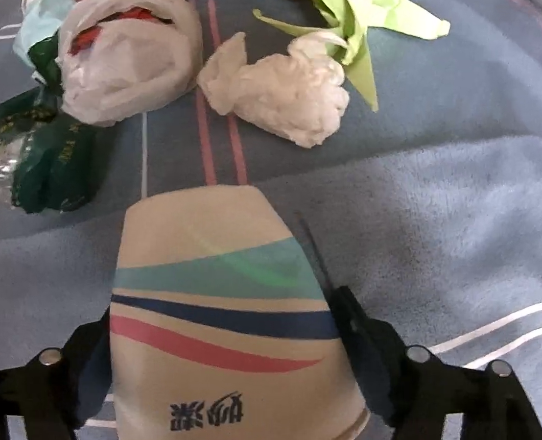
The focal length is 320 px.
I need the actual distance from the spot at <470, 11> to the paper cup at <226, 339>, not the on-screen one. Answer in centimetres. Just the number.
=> 28.9
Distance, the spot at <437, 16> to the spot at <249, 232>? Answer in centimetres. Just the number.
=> 21.7
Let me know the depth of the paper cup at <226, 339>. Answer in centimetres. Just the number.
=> 8.3
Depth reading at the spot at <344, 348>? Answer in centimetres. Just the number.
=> 9.4
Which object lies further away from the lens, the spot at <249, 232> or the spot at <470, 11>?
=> spot at <470, 11>
